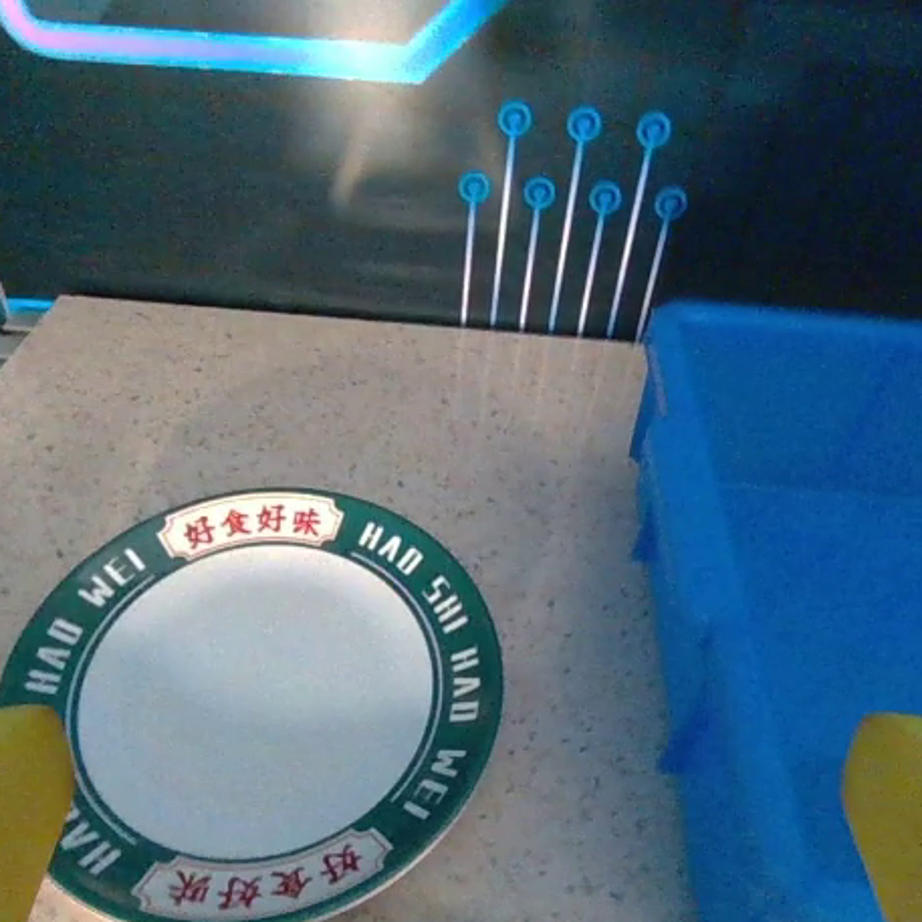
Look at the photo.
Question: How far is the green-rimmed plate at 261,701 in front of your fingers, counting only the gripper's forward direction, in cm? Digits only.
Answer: 15.6

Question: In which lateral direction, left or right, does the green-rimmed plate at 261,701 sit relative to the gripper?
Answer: left

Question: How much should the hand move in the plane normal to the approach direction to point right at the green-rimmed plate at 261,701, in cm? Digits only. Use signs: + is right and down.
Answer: (-7.3, 14.1)

